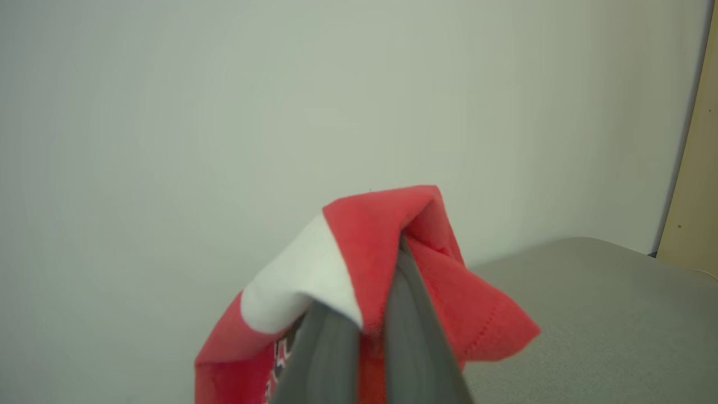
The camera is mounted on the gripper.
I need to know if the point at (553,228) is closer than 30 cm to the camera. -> no
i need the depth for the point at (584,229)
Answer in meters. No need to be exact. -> 0.70 m
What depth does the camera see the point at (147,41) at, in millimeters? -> 348 mm
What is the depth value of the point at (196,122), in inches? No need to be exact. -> 15 in
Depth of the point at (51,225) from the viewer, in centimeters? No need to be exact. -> 35 cm
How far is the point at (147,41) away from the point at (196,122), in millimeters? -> 114 mm
